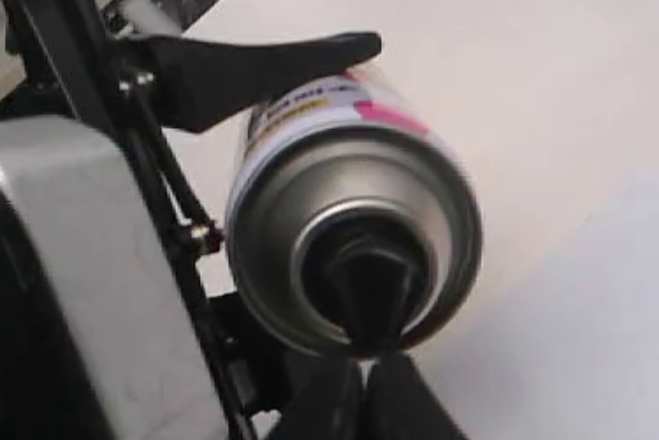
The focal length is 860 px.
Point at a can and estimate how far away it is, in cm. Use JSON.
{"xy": [354, 229], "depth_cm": 17.0}
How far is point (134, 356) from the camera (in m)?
0.15
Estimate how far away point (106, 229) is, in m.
0.15
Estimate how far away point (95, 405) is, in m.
0.14
